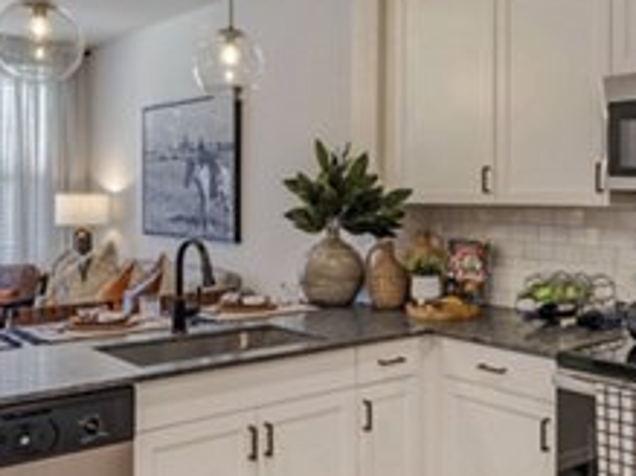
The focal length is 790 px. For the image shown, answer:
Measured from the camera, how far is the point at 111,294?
482 centimetres

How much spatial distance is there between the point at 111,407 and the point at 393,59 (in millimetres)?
2119

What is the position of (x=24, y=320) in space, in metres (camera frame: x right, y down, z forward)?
(-1.22, 0.34, 3.49)

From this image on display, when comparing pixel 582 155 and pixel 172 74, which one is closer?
pixel 582 155

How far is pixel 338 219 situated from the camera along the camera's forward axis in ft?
11.9

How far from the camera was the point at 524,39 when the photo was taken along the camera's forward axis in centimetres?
309

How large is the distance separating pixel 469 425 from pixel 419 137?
131 cm

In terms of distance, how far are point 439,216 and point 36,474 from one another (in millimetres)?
2244

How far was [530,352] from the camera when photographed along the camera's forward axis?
270 centimetres

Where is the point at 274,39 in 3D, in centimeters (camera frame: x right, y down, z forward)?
(-26, -127, 504)

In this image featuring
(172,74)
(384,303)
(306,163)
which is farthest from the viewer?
(172,74)

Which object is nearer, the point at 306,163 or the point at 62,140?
the point at 306,163

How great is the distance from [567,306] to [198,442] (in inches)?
59.5

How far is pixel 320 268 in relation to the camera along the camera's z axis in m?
3.66

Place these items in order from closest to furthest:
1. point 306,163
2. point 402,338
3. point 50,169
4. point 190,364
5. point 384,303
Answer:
point 190,364
point 402,338
point 384,303
point 306,163
point 50,169

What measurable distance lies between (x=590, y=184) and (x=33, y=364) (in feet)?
6.59

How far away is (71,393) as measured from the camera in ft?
7.54

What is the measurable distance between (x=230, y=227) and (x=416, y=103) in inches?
87.4

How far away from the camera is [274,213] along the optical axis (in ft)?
16.7

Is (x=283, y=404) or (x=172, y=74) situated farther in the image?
(x=172, y=74)

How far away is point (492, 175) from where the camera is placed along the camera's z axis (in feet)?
10.7

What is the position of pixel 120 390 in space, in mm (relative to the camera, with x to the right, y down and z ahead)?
(-562, 439, 2385)

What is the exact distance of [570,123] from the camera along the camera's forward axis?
9.64ft
